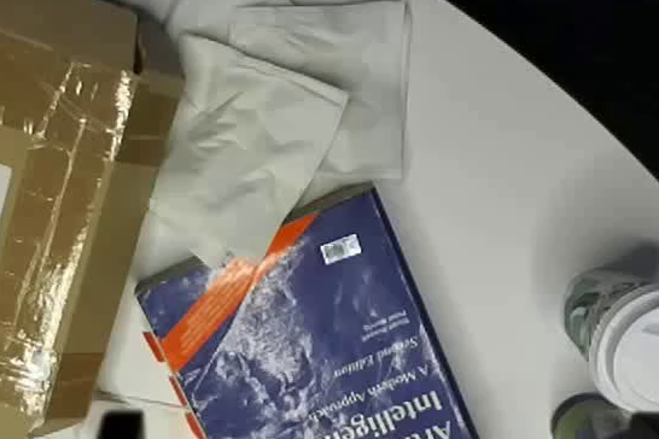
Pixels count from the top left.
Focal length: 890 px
(1) Gust hitting the cardboard box located at (65, 66) on its centre-facing side: would it move right or left in the photo?
Solution: left
(2) Pushing the cardboard box located at (65, 66) leftward: does that bring it nearer the image centre?
Solution: no
